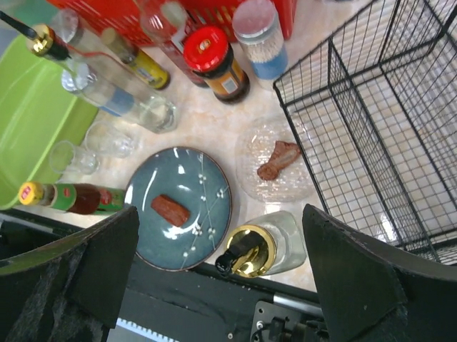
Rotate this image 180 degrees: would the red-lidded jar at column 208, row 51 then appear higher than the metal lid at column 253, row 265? no
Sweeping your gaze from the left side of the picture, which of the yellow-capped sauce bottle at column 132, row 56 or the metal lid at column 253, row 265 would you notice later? the metal lid
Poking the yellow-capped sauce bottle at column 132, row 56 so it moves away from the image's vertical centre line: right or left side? right
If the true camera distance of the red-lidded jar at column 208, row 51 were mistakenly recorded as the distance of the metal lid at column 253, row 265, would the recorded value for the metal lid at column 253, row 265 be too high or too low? too high
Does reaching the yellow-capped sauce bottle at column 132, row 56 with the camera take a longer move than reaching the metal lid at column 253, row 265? yes
